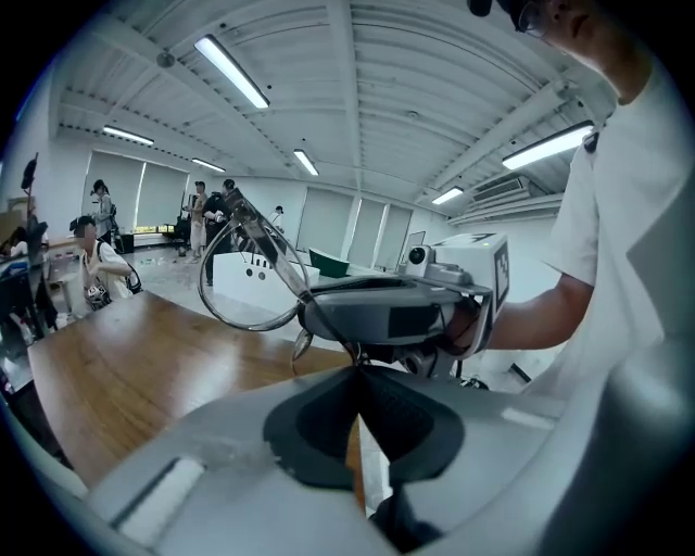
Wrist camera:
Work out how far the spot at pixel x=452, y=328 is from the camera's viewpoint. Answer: 12 cm
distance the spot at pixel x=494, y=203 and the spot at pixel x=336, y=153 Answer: 328 cm
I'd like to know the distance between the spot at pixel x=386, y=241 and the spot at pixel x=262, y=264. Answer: 370 cm
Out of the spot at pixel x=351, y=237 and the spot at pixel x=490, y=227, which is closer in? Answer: the spot at pixel x=490, y=227
